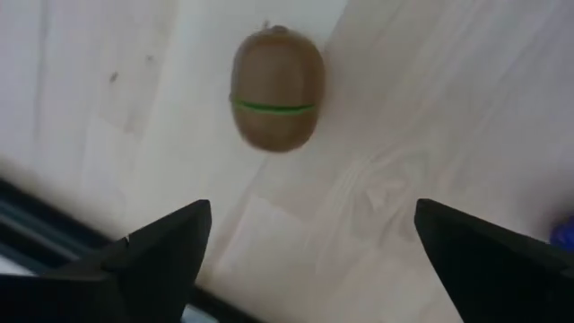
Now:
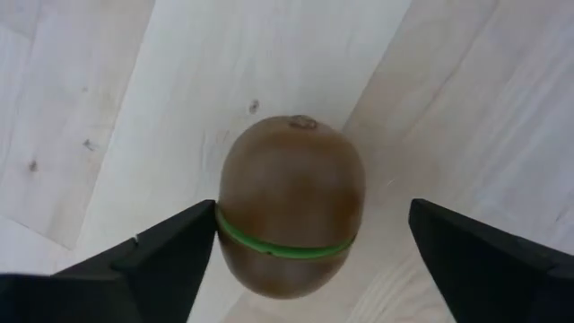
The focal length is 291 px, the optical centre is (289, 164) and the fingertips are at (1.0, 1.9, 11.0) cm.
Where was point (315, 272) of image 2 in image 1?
[295, 128]
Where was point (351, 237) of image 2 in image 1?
[313, 102]
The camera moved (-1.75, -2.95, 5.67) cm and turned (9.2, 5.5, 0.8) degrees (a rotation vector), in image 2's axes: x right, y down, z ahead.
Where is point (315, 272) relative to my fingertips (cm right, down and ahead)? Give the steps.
In image 1: (295, 128)
Lens distortion: small
Corrected for the turn = (295, 128) rotated by (-9.2, -5.5, -0.8) degrees = (267, 175)
Shift in y = 175 − 272 = -97 px
Pixels from centre = 175 − 164 = 11 px
Depth = (focal length × move down − pixels from centre × move ahead) / shift = (291 × (-2.95) − 11 × 5.67) / (-97) = (-858.45 − 62.37) / (-97) = -920.82 / (-97) = 9.5 cm
Right of the camera = (x − centre x) × depth / focal length = (315 − 289) × 9.5 / 291 = 0.8 cm
Down from the camera = (y − centre y) × depth / focal length = (272 − 164) × 9.5 / 291 = 3.5 cm
From the fingertips = (right, down, depth) − fingertips = (0.8, 3.5, 9.5) − (1.0, 1.9, 11.0) = (-0.2, 1.6, -1.5) cm
Would closing now pinch that exact spot? maybe
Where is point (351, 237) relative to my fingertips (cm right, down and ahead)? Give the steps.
In image 1: (313, 102)
Lens distortion: small
Corrected for the turn = (313, 102) rotated by (-9.2, -5.5, -0.8) degrees = (284, 150)
Shift in y = 150 − 237 = -87 px
Pixels from centre = 150 − 164 = -14 px
Depth = (focal length × move down − pixels from centre × move ahead) / shift = (291 × (-2.95) − (-14) × 5.67) / (-87) = (-858.45 − (-79.38)) / (-87) = -779.07 / (-87) = 9.0 cm
Right of the camera = (x − centre x) × depth / focal length = (351 − 289) × 9.0 / 291 = 1.9 cm
Down from the camera = (y − centre y) × depth / focal length = (237 − 164) × 9.0 / 291 = 2.3 cm
From the fingertips = (right, down, depth) − fingertips = (1.9, 2.3, 9.0) − (1.0, 1.9, 11.0) = (0.9, 0.4, -2.0) cm
Would closing now pinch that exact spot? yes
